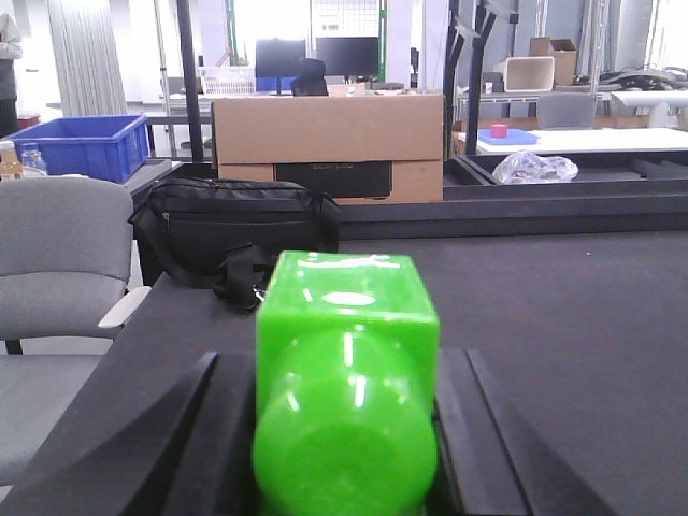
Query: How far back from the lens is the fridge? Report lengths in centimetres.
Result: The camera can't see the fridge from here.
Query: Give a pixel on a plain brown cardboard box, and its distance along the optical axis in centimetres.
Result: (328, 146), 103.3 cm
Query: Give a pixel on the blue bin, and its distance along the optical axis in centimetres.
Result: (80, 146), 156.1 cm
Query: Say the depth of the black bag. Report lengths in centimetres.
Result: 90.5 cm
